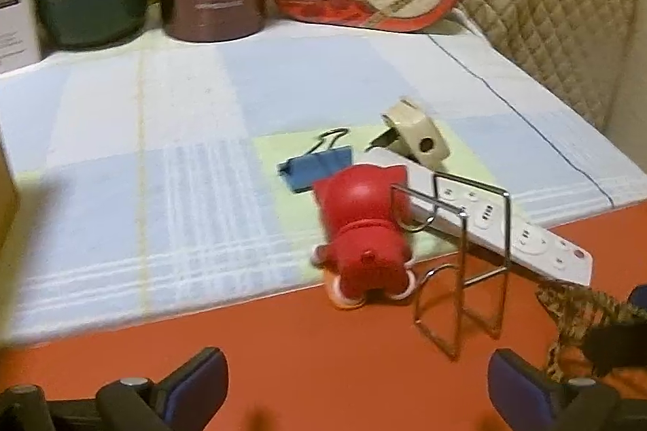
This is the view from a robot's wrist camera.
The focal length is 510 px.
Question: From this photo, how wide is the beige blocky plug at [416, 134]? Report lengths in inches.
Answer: 1.0 in.

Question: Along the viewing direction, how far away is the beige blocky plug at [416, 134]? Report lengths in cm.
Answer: 29.2 cm.

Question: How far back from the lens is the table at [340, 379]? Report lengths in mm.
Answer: 208 mm.

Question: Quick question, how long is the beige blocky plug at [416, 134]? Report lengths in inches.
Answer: 1.8 in.

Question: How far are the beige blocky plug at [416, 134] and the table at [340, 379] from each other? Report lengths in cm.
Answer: 15.2 cm.

